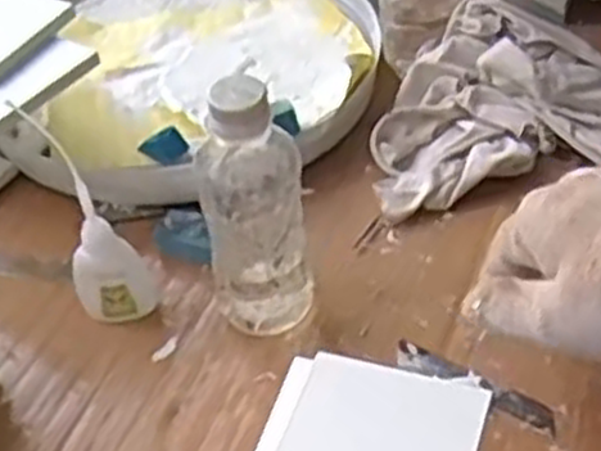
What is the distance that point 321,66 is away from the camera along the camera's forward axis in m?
0.738

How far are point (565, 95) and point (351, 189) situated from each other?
0.169 metres

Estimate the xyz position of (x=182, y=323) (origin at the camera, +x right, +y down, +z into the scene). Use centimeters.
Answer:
(-7.0, 5.8, 58.7)

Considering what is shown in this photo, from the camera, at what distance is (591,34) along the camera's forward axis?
0.801 metres

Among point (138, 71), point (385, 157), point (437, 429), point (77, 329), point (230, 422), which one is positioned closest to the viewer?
point (437, 429)

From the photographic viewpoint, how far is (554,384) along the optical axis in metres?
0.532

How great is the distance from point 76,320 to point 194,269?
0.257 ft

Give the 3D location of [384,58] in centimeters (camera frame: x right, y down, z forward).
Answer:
(6.8, -13.5, 76.6)

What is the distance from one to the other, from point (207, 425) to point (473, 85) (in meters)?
0.317

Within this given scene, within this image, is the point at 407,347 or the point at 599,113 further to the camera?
the point at 599,113

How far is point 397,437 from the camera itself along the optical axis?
406 millimetres

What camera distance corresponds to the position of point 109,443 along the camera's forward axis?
0.535 meters

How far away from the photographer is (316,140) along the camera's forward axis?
66.5 centimetres

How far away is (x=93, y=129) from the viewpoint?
0.698m

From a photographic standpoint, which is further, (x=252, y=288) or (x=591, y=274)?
(x=252, y=288)

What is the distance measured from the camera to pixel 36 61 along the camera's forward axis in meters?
0.581

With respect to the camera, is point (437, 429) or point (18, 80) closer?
point (437, 429)

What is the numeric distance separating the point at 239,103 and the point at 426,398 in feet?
0.559

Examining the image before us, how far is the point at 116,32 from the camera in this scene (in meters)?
0.798

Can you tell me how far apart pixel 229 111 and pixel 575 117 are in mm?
301

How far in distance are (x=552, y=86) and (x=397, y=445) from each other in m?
0.353

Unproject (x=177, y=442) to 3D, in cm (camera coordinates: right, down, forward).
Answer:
(-6.5, 11.7, 53.1)

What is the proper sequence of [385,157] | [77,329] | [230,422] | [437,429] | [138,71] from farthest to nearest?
[138,71], [385,157], [77,329], [230,422], [437,429]
